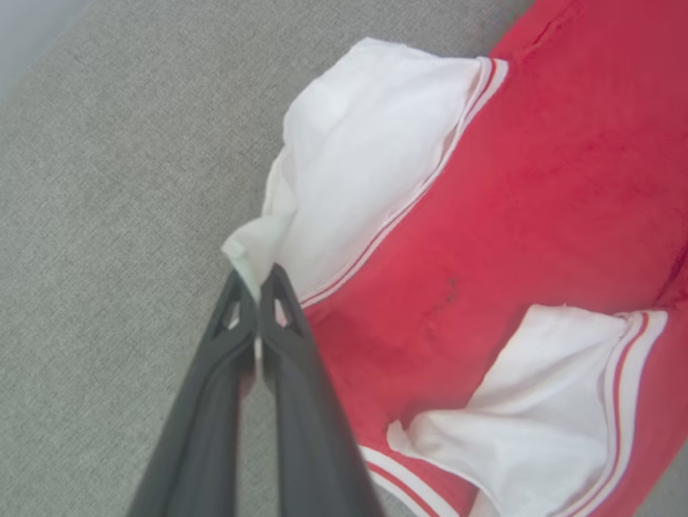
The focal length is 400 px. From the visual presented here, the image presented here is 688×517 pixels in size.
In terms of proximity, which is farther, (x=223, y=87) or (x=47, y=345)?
(x=223, y=87)

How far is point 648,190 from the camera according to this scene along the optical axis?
244 millimetres

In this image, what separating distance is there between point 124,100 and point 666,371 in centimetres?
34.6

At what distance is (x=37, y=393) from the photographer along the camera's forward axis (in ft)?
0.64

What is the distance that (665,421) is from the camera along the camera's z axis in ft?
0.75

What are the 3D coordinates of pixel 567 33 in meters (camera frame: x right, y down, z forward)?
(0.137, -0.138, 0.255)

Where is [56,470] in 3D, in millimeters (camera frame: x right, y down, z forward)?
(-154, 116, 189)

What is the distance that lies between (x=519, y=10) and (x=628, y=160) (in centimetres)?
11.3

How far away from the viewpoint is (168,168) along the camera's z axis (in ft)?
0.72

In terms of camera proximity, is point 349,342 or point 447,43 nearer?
point 349,342

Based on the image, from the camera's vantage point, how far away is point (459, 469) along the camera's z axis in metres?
0.20

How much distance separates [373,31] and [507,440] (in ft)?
0.79

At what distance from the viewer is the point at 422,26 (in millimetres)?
249

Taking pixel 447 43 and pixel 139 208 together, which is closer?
pixel 139 208

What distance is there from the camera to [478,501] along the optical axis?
0.681 ft

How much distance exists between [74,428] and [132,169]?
15.1 cm

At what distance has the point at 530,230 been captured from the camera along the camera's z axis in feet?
0.77

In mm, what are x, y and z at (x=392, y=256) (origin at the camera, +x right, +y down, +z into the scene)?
(27, -1, 225)

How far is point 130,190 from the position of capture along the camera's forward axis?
0.710ft

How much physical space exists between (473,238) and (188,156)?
6.75 inches

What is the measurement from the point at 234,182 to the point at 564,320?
19.3 cm
